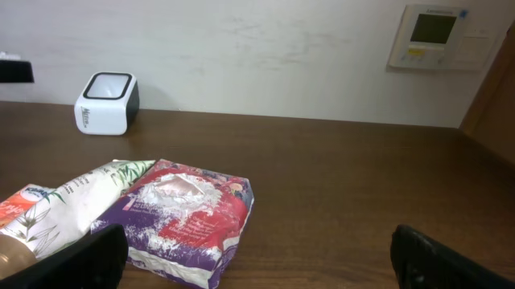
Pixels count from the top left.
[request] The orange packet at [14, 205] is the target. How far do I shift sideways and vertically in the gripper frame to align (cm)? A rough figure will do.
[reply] Left by 27 cm; down by 11 cm.
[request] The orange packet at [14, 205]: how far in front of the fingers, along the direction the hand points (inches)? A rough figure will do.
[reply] 6 in.
